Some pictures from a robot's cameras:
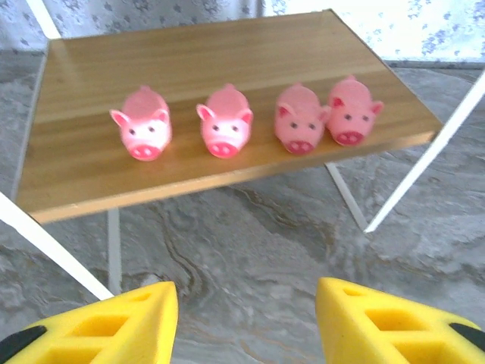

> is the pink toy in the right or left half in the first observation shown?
Left
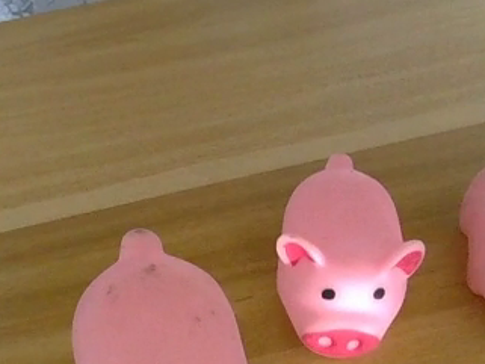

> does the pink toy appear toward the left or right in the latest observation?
Right
